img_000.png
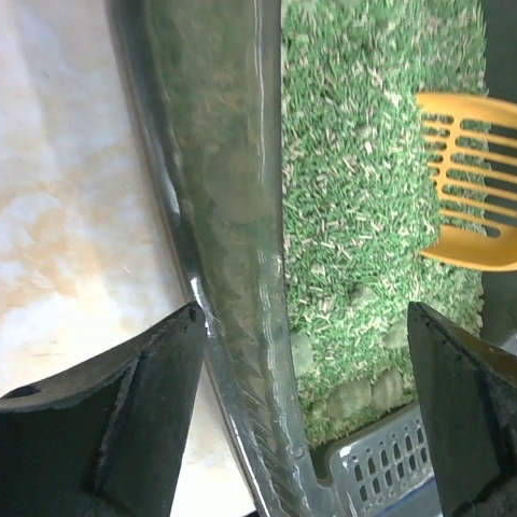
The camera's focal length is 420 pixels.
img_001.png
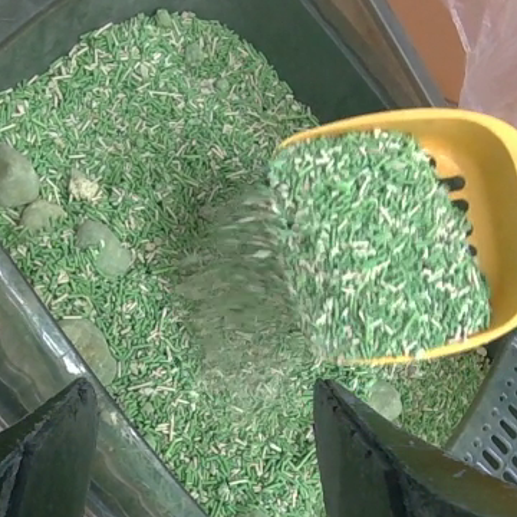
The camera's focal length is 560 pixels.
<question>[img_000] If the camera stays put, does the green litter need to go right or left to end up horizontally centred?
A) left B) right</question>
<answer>A) left</answer>
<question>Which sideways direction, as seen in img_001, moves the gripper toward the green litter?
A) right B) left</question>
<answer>B) left</answer>
